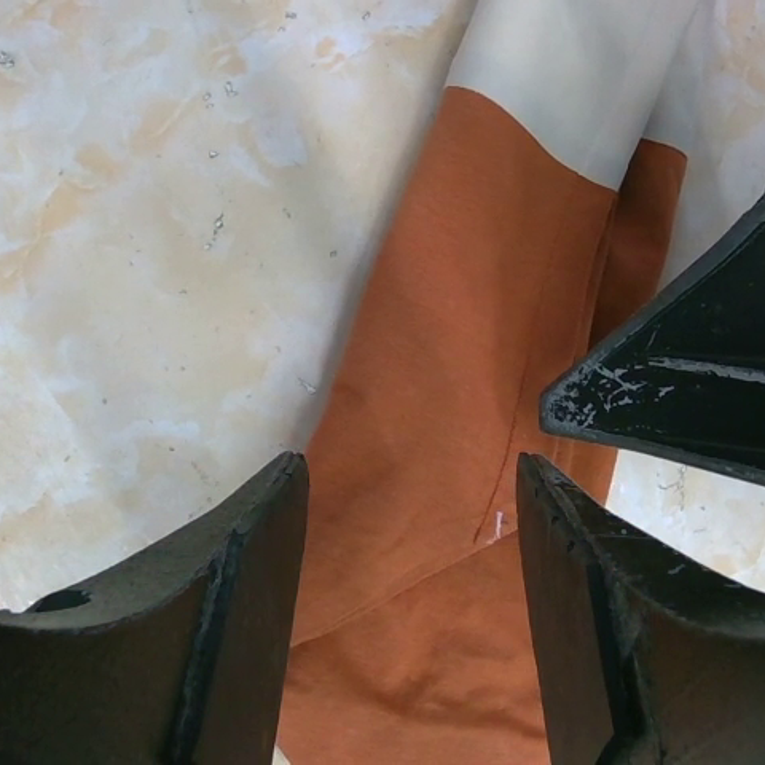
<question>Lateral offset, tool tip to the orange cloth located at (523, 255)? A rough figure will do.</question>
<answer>The side offset from the fingertips to the orange cloth works out to 3 centimetres to the right.</answer>
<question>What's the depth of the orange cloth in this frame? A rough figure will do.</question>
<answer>By my estimate, the orange cloth is 21 centimetres from the camera.</answer>
